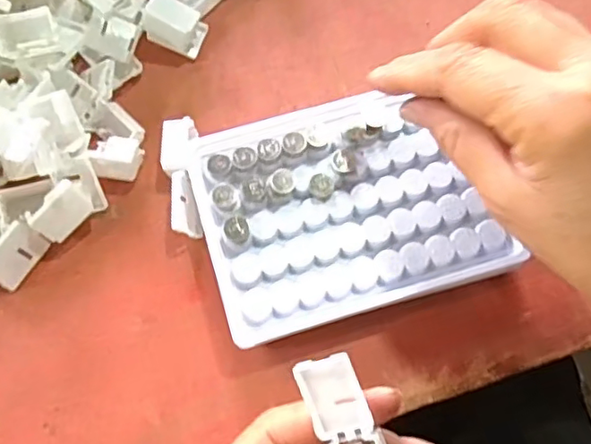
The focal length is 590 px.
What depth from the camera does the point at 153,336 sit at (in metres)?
0.258

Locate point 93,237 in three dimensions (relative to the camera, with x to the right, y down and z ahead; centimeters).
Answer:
(-9.4, 0.7, 27.2)

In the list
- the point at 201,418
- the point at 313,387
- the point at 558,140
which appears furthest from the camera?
the point at 201,418

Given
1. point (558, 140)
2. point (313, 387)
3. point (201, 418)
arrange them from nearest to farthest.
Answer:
point (558, 140) < point (313, 387) < point (201, 418)

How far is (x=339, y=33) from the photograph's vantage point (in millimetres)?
308

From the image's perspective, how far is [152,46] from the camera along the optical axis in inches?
11.69

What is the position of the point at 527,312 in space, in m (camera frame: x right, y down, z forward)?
(0.103, 0.040, 0.261)

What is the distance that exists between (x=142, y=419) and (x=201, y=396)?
0.085 ft

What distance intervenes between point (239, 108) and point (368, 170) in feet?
0.251

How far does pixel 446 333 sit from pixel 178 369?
0.118 metres

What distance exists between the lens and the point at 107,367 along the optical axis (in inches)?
9.97

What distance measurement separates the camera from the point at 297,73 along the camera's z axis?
30.1 cm

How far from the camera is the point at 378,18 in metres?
0.310

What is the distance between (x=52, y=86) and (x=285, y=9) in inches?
4.94

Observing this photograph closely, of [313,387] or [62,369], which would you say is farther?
[62,369]

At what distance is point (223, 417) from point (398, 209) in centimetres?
11.6

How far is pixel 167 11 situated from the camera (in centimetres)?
28.7

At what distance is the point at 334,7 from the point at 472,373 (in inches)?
7.76

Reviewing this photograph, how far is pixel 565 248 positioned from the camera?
0.190 metres

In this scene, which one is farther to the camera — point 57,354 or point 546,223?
point 57,354

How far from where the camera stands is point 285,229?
0.831ft

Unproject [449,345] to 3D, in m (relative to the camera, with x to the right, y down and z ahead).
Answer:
(0.067, 0.054, 0.257)

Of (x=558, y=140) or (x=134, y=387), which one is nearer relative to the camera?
(x=558, y=140)
